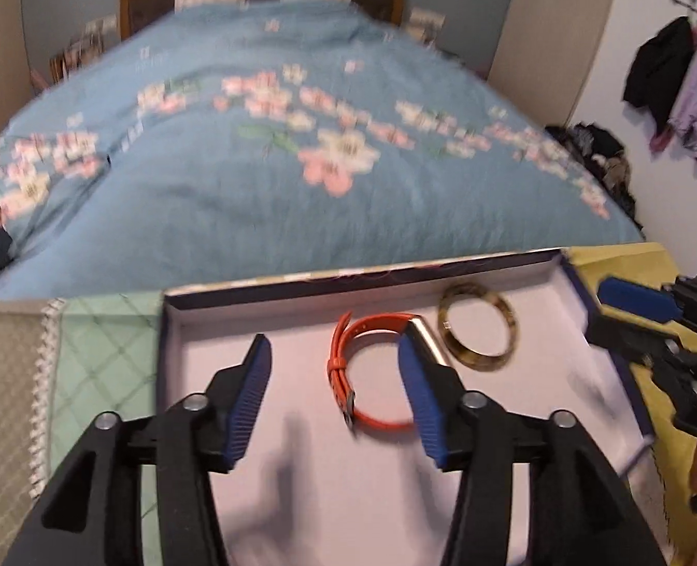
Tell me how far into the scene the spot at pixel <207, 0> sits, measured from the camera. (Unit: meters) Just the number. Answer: 1.067
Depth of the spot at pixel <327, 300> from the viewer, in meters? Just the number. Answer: 0.180
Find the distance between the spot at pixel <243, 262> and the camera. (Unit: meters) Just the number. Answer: 0.303
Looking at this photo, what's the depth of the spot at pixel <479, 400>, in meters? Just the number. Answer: 0.075
